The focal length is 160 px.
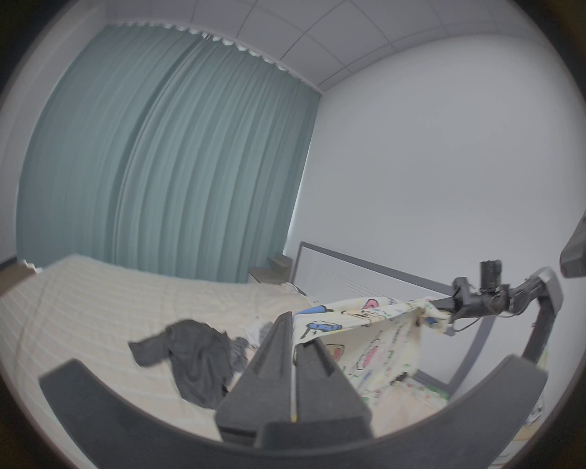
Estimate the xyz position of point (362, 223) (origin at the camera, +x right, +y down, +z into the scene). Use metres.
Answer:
(0.476, -0.078, 1.023)

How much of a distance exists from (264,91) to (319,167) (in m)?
1.108

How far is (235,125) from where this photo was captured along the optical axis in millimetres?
1317

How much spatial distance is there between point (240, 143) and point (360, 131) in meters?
1.122

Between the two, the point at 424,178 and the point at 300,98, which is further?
the point at 300,98

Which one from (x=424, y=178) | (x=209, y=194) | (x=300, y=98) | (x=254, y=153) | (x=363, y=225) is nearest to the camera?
(x=424, y=178)

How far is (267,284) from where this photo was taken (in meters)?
1.364

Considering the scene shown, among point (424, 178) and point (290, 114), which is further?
point (290, 114)

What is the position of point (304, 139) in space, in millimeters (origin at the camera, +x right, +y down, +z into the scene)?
(142, -1161, 1765)

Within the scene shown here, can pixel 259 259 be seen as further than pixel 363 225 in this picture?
Yes

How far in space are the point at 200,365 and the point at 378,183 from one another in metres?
1.291

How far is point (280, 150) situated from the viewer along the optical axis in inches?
64.18

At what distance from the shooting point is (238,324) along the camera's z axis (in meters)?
0.728

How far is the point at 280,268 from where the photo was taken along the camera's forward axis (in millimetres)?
1652

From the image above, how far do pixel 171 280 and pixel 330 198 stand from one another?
1.431 metres

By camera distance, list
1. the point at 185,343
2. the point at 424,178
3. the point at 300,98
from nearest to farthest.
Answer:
the point at 185,343 → the point at 424,178 → the point at 300,98

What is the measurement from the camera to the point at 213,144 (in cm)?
125.1

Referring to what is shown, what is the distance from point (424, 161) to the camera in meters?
0.697

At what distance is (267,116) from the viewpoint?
1.471 metres

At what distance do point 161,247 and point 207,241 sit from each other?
0.429 m

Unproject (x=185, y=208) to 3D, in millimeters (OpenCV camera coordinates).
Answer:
(-943, -232, 1216)

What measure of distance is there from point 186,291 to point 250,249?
84.6cm

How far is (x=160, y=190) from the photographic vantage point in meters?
1.070
